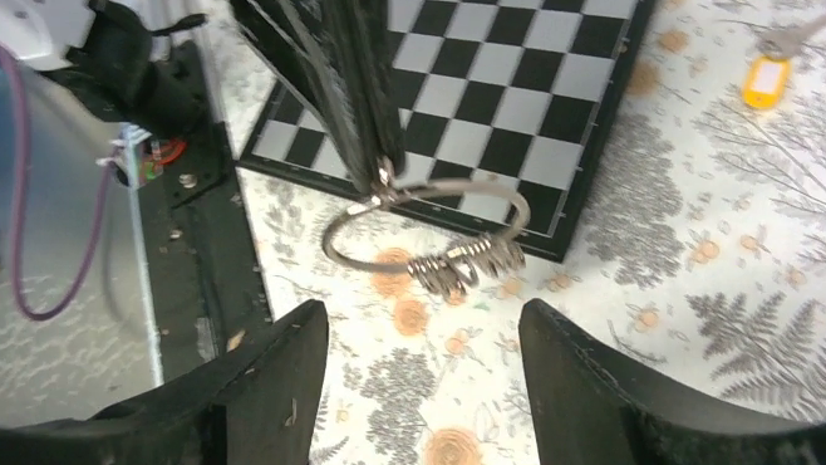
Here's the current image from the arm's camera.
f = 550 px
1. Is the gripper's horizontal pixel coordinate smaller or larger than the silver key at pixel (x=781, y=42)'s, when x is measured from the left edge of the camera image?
smaller
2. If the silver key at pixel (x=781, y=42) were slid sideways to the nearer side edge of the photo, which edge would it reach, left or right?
right
